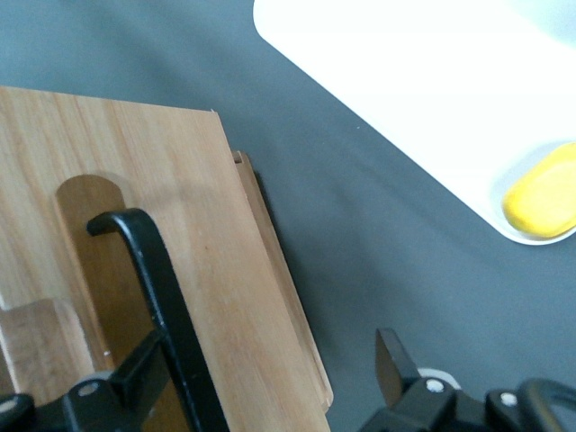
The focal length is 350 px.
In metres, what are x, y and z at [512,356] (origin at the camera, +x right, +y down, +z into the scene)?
(0.212, 0.135, 0.330)

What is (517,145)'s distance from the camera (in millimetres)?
292

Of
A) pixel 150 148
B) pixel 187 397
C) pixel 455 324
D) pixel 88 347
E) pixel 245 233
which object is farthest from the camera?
pixel 455 324

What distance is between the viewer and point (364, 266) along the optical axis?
396mm

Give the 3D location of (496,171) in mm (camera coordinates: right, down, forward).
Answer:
(180, -40, 303)

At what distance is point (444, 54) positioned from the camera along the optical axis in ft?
1.011

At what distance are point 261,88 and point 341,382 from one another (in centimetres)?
38.6

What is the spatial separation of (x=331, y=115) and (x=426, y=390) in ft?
1.074

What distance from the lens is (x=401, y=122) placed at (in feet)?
1.111

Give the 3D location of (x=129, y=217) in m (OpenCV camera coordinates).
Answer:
(-0.064, 0.000, 0.136)

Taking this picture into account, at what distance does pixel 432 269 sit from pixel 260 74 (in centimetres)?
29.7

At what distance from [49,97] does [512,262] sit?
368 mm

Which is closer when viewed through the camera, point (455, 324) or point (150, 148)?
point (150, 148)

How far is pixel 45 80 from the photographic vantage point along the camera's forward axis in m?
0.690

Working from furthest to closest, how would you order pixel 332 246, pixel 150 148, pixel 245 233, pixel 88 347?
1. pixel 332 246
2. pixel 245 233
3. pixel 150 148
4. pixel 88 347

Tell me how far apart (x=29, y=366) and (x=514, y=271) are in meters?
0.356

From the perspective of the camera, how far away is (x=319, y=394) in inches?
16.87

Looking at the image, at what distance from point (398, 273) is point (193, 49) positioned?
38.8cm

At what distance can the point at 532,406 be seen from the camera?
82mm

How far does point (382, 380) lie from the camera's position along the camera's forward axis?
0.418 feet

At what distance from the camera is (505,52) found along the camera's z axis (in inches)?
11.21

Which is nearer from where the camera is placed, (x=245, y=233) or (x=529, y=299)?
(x=245, y=233)

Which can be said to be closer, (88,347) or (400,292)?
(88,347)
